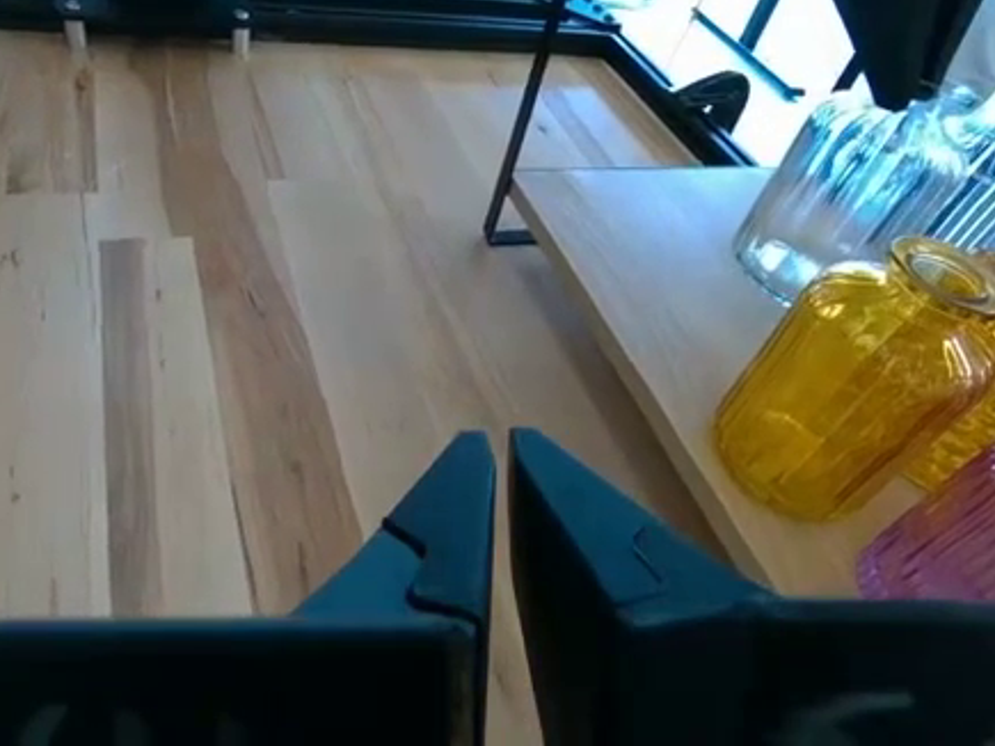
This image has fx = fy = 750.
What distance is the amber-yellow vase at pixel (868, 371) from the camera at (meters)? 0.228 m
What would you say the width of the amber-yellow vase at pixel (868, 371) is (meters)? 0.058 m
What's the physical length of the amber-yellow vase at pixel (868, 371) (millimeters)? 103 mm
